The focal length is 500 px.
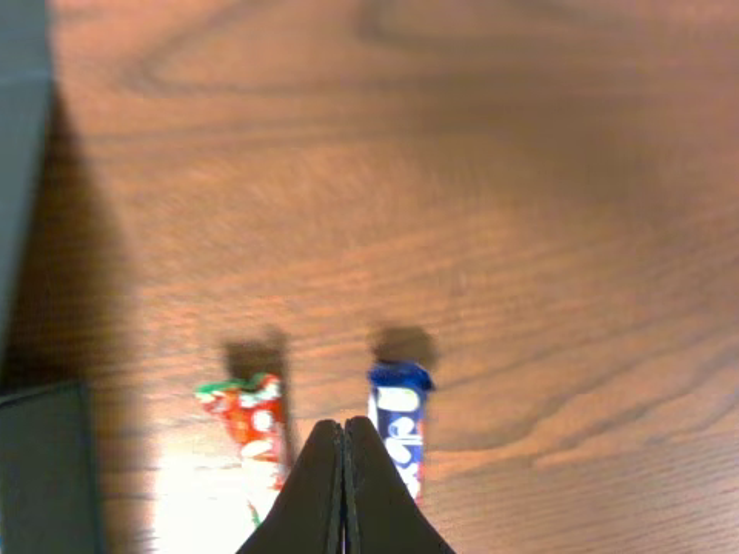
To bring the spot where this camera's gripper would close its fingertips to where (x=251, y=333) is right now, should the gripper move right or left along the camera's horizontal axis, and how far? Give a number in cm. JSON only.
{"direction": "left", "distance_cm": 5.7}

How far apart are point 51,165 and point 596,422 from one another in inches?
13.09

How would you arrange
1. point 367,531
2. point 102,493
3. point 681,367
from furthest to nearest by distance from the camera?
point 681,367 > point 102,493 > point 367,531

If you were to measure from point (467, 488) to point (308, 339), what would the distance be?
0.387ft

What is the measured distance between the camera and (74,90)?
0.868ft

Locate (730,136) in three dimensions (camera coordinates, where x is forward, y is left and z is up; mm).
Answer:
(305, -212, 83)

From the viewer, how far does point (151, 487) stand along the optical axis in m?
0.255

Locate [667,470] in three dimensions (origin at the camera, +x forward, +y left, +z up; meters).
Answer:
(0.287, -0.165, -0.107)

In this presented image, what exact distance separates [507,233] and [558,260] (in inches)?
1.29

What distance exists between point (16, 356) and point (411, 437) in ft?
0.693

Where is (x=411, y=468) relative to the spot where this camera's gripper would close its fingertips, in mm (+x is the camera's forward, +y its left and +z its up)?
(148, -27, -58)

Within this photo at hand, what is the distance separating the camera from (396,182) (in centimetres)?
28.1

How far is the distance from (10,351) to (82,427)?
5.7 cm

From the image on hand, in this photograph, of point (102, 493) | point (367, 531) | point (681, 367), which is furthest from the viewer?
point (681, 367)

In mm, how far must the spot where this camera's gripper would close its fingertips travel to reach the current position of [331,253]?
187

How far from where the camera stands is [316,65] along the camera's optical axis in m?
0.281

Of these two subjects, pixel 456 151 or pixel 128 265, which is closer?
pixel 128 265

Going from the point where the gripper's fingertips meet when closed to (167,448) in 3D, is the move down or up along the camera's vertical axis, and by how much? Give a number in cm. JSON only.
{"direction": "down", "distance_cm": 5.7}

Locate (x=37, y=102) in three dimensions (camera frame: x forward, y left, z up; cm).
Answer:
(25.3, 17.7, 9.4)

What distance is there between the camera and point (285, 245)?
0.893ft

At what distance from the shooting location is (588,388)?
11.24 inches

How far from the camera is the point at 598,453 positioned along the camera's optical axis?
0.284 meters

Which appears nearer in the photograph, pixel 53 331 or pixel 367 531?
pixel 367 531

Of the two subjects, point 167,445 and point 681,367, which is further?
point 681,367

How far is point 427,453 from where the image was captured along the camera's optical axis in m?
0.273

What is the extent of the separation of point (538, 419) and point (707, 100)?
0.213m

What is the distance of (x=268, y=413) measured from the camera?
0.785ft
